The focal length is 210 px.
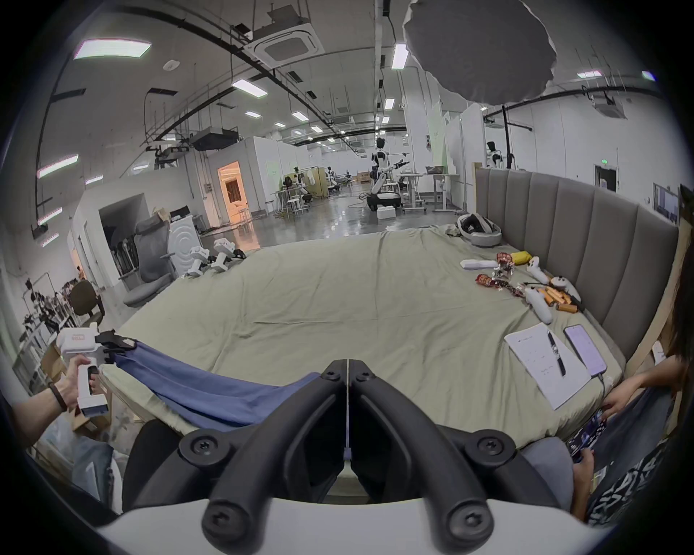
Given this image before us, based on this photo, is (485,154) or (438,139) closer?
(485,154)

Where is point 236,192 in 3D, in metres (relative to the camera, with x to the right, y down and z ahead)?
(-4.055, -3.164, 6.454)

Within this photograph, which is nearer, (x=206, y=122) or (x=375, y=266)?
(x=375, y=266)

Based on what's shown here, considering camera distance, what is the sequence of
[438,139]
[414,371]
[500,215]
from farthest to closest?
[438,139], [500,215], [414,371]

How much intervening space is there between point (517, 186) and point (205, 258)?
1.735m

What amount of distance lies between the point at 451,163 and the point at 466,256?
11.026 ft

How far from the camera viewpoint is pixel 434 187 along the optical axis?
4.112m

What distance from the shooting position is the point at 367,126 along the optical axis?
613.5 cm

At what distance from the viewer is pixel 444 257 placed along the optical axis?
75.3 centimetres

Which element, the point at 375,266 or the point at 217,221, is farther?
the point at 217,221

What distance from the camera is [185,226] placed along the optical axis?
220.3cm

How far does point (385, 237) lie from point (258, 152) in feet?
23.044

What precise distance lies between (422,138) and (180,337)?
6.447m

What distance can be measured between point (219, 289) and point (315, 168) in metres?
6.740

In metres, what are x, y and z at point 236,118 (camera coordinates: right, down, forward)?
(-3.989, -5.780, 5.244)

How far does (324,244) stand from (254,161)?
6852mm

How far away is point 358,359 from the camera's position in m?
0.411

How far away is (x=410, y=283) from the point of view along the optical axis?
637 mm

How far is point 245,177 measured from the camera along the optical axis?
6.147m

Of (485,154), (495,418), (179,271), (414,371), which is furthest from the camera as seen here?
(179,271)

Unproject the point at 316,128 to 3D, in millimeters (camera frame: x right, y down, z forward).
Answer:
(-1119, -5401, 6089)

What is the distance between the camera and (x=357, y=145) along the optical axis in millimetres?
6202

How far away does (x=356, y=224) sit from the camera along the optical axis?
3.523m
